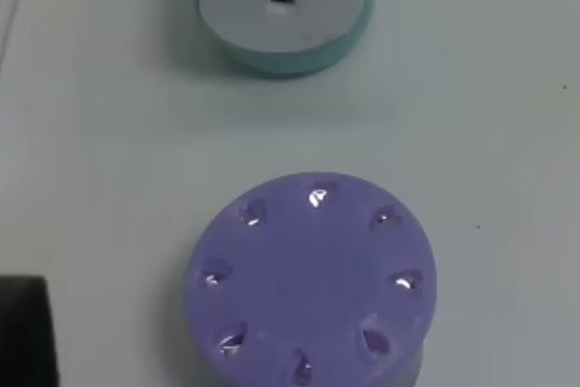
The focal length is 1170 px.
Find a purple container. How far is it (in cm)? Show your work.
Pixel: (306, 308)
Edge pixels: (223, 380), (418, 224)
Size in pixels = sqrt((418 - 223)^2 + (380 - 224)^2) = 250 px
Actual size ≈ 7.4 cm
Depth = focal length * actual size / size in pixels = 1170 * 7.4 / 250 = 34.6 cm
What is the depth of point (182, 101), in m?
0.463
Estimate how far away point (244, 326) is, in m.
0.346
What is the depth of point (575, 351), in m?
0.400
